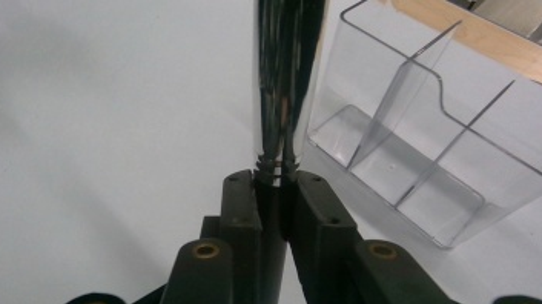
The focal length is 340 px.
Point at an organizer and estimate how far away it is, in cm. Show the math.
Pixel: (436, 126)
Edge pixels: (332, 54), (537, 196)
Apparent size = √((537 - 332)² + (196 - 54)²) = 249 px
Real size ≈ 12.1 cm
Distance from the camera = focal length × real size / apparent size = 340 × 12.1 / 249 = 16.5 cm
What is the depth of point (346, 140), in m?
0.23
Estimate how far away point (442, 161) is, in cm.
17.6
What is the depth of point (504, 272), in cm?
20.9
